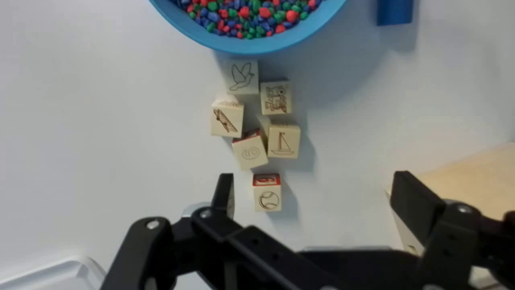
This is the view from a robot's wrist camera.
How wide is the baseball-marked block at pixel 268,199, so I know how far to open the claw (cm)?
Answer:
Approx. 2.9 centimeters
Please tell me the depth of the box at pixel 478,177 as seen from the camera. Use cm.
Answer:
Approx. 32.2 centimeters
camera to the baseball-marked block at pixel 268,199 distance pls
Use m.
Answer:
Approx. 0.309 meters
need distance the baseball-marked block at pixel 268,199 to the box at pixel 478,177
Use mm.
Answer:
Approx. 230 millimeters
